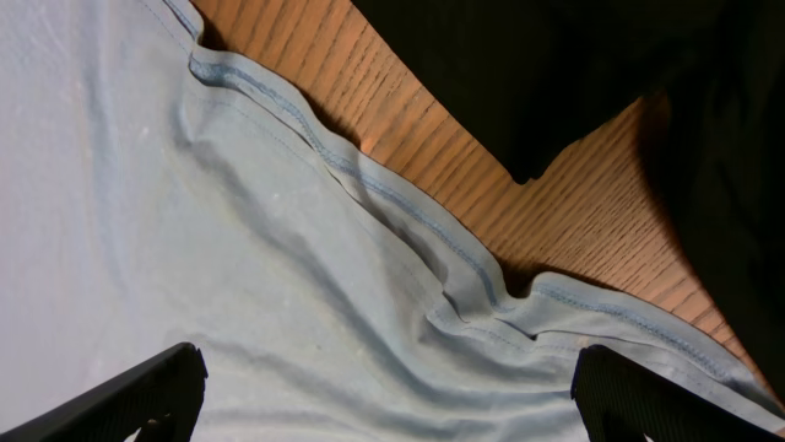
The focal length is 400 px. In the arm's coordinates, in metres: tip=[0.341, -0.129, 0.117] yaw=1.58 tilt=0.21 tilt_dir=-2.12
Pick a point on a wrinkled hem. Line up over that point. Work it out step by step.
Wrinkled hem: at (367, 184)
Spot straight below the gripper: (431, 213)
Error right in the image ≈ -0.034 m
Error up in the image ≈ 0.013 m
Image right, in the arm's axes = (cos(yaw), sin(yaw)) = (cos(1.58), sin(1.58)) = (-0.009, 1.000)
Image up, in the arm's axes = (-sin(yaw), cos(yaw)) = (-1.000, -0.009)
Move = error right * image right + error up * image up = -0.034 * (-0.009, 1.000) + 0.013 * (-1.000, -0.009) = (-0.013, -0.034) m
Goal = tip + move = (0.341, -0.129) + (-0.013, -0.034) = (0.328, -0.163) m
Distance to move = sqrt((-0.013)^2 + (-0.034)^2) = 0.036 m
Lined up before moving (within 0.02 m)? 0.036 >= 0.02, so no
